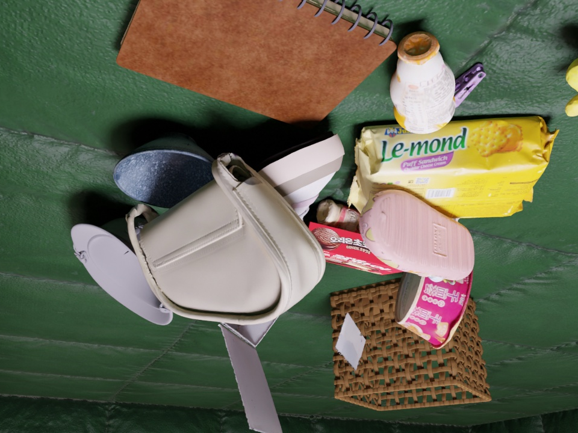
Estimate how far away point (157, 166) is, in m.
0.65
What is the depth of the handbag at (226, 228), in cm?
65.7
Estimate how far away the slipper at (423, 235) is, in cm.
69.2
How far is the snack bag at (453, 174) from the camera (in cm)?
69.2
